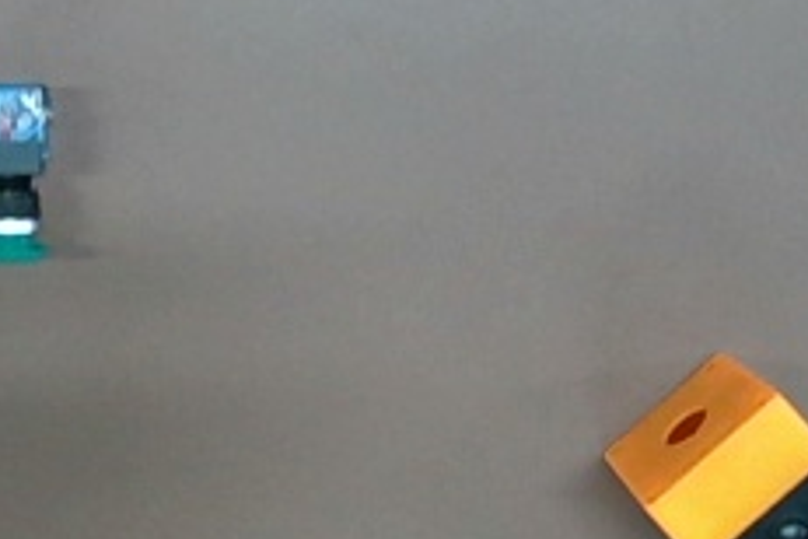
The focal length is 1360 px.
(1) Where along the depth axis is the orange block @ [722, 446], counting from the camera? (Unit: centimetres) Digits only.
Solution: 54.6
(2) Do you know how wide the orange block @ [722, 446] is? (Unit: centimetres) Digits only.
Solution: 7.2
